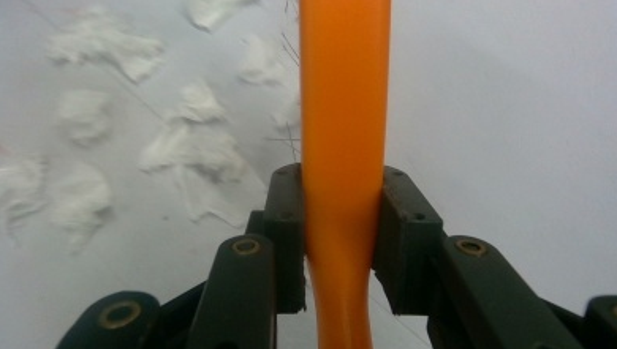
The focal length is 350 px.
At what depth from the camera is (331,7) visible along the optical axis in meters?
0.077

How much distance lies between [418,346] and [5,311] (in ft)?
0.809

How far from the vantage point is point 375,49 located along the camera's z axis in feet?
0.260

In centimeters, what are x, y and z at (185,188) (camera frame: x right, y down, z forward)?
(-8.1, 0.9, 22.5)

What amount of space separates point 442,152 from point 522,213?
6.1 cm

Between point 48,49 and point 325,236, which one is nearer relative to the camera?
point 325,236

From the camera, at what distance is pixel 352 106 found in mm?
82

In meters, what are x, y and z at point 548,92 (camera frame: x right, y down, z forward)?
(0.166, -0.057, 0.237)

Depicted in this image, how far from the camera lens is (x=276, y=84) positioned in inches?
9.76

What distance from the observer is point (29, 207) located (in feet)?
0.746

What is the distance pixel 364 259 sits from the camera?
0.302 ft

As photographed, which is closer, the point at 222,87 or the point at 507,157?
the point at 507,157

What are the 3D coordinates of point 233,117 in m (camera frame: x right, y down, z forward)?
(-0.053, -0.040, 0.241)

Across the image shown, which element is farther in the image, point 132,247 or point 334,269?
point 132,247

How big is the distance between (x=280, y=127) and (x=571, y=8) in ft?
0.778

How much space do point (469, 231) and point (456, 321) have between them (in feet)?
0.528

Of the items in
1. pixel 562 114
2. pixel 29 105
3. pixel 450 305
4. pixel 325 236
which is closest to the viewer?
pixel 450 305

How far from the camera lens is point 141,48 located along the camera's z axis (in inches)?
10.02

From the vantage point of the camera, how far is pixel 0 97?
258mm

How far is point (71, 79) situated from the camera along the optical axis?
0.260m

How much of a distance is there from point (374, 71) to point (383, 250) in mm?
44

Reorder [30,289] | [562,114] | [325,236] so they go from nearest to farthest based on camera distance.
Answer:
[325,236]
[30,289]
[562,114]

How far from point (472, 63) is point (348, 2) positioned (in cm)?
20.6
